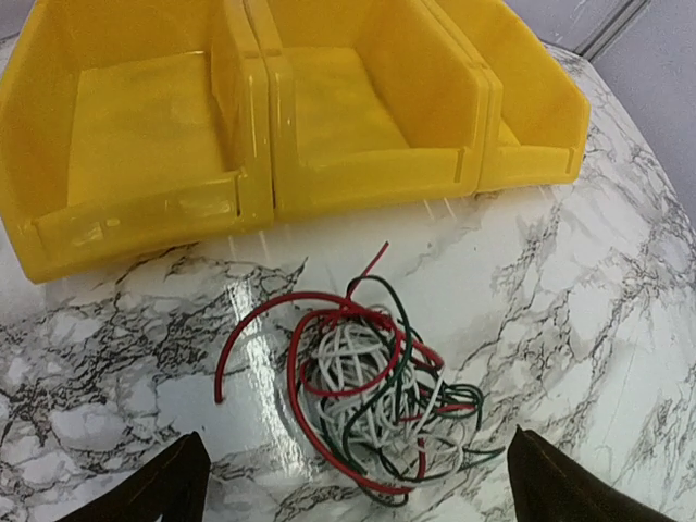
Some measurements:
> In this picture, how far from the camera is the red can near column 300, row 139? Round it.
red can not found
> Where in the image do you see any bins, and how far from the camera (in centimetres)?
column 359, row 179, 17 cm
